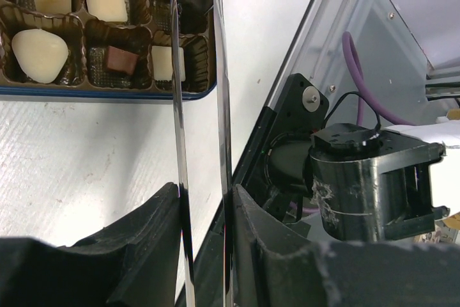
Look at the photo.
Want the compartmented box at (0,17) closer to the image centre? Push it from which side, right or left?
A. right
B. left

B

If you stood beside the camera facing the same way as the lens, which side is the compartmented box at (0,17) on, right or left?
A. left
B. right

A

